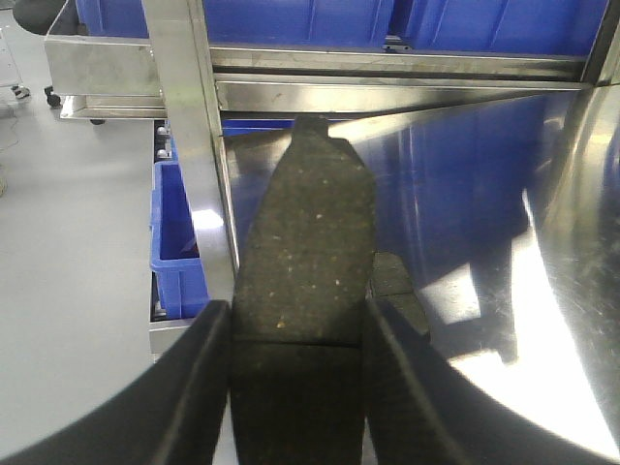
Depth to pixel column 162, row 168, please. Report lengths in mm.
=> approx. 1094 mm
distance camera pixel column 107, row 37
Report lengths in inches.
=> approx. 23 in
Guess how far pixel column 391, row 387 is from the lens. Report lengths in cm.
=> approx. 10 cm
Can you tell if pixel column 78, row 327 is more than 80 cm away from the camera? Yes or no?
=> yes
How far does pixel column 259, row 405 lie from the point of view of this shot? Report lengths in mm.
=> approx. 115 mm
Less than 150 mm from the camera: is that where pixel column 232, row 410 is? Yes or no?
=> yes
